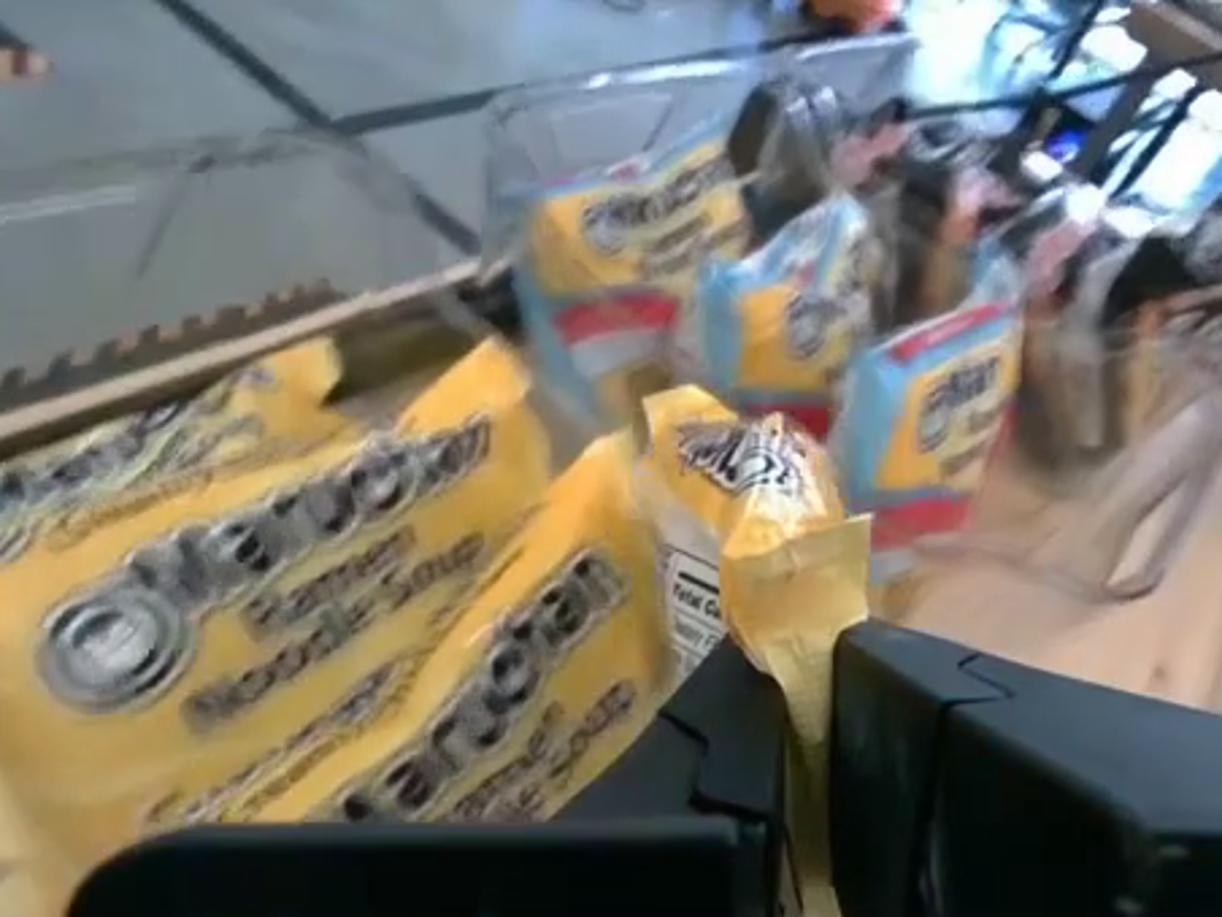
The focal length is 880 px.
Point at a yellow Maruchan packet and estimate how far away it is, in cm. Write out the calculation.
Location: (147, 661)
Edges: (173, 498), (282, 772)
Apparent size = √((282 - 173)² + (772 - 498)²) = 295 px
Actual size ≈ 5.5 cm
Depth = focal length · actual size / apparent size = 880 · 5.5 / 295 = 16.4 cm
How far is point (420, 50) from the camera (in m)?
2.45
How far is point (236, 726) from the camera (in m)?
0.16
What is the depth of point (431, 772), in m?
0.15
